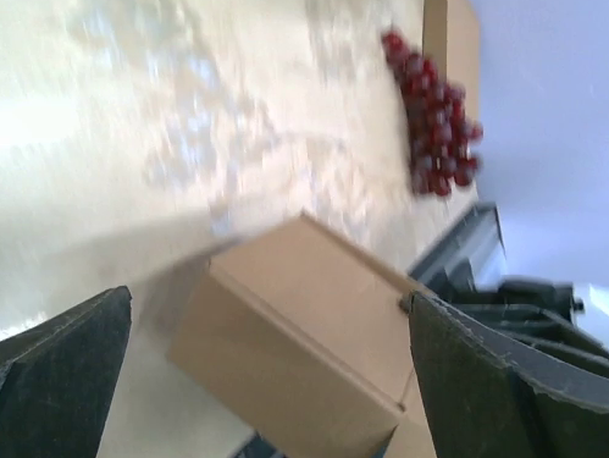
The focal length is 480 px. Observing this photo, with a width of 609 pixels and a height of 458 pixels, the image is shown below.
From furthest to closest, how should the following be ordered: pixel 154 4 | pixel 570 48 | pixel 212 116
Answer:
1. pixel 570 48
2. pixel 212 116
3. pixel 154 4

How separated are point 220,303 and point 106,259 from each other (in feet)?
0.249

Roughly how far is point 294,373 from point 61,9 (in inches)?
8.28

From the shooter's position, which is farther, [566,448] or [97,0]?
[97,0]

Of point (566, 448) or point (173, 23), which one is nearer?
point (566, 448)

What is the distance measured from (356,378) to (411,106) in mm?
422

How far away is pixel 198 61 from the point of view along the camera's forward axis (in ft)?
0.996

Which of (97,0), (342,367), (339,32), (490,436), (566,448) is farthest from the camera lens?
(339,32)

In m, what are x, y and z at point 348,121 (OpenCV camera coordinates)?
(0.042, -0.103, 0.454)

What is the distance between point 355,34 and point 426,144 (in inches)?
5.74

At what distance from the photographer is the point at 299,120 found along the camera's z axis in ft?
1.279

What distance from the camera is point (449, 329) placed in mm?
112

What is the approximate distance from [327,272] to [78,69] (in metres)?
0.168

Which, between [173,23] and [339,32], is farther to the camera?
[339,32]

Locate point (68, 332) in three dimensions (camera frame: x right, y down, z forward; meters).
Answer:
(-0.053, 0.023, 0.105)

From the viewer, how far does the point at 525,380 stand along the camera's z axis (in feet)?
0.263

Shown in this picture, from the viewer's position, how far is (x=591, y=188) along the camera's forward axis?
73.5cm

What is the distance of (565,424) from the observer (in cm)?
6.6

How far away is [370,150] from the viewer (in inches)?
19.10

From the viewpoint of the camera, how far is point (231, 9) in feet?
1.088

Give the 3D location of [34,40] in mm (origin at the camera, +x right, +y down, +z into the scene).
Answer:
(-129, -90, 220)

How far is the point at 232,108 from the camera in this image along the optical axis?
32.7cm

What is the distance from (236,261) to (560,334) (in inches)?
6.65
